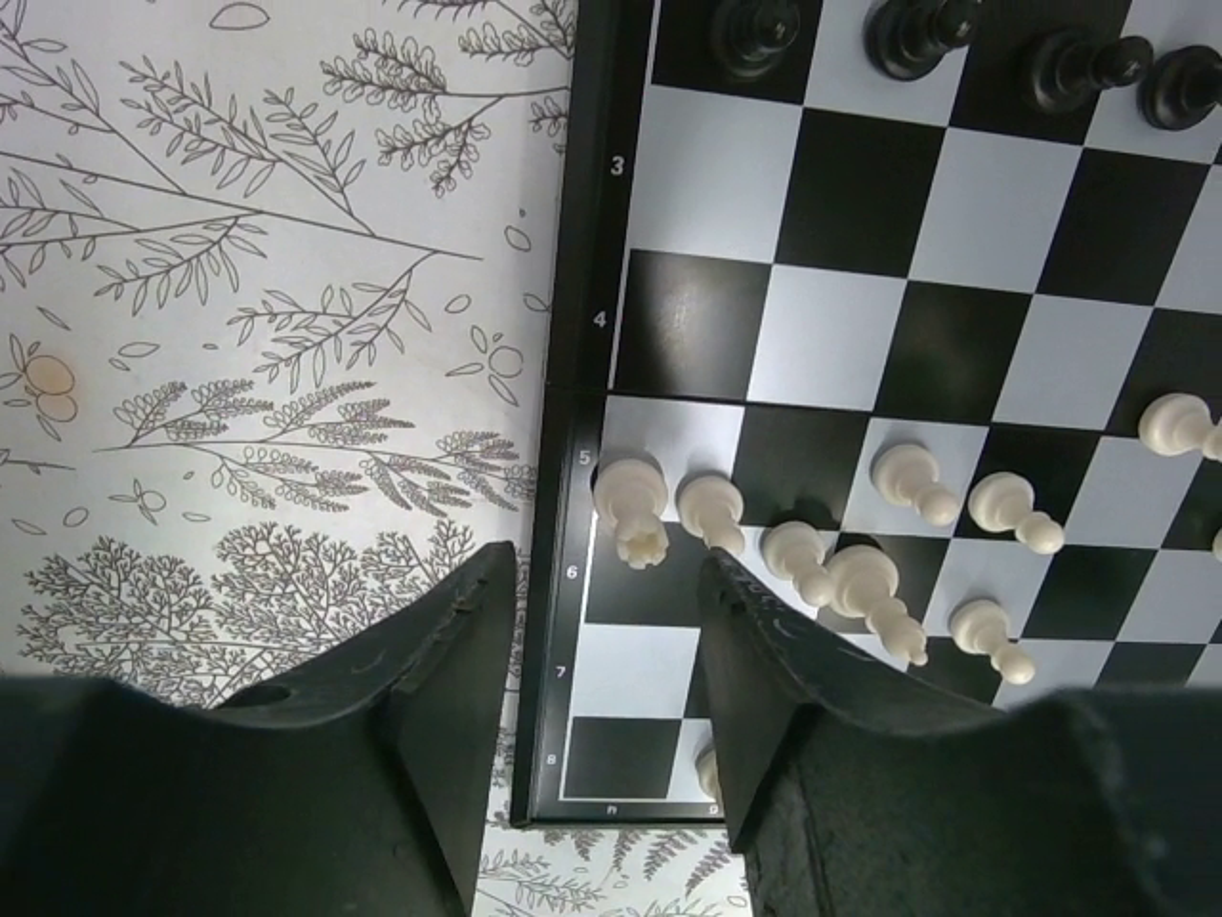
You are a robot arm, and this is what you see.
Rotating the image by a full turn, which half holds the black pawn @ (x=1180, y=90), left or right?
right
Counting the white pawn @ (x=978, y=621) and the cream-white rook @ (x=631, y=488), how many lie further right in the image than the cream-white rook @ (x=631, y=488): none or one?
one
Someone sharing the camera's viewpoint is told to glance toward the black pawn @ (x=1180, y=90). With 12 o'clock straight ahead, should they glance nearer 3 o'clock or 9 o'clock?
3 o'clock
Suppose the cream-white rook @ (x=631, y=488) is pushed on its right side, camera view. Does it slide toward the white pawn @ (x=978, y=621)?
no
